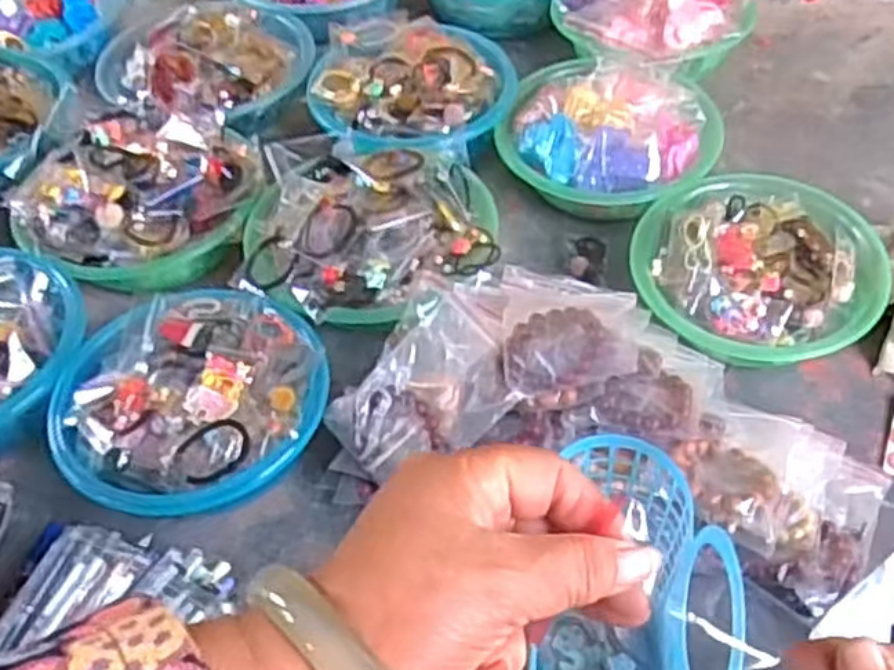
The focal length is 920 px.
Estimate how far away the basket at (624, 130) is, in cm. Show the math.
Endpoints: (494, 138), (724, 138)
Physical size ≈ 25.1 cm
Size in the image = 724 − 494 = 230 px
Distance from the camera = focal length × physical size / size in the image = 920 × 25.1 / 230 = 100.4 cm
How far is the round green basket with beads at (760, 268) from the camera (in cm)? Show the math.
Endpoints: (629, 268), (891, 268)
Physical size ≈ 25.7 cm
Size in the image = 891 − 629 = 262 px
Distance from the camera = focal length × physical size / size in the image = 920 × 25.7 / 262 = 90.2 cm
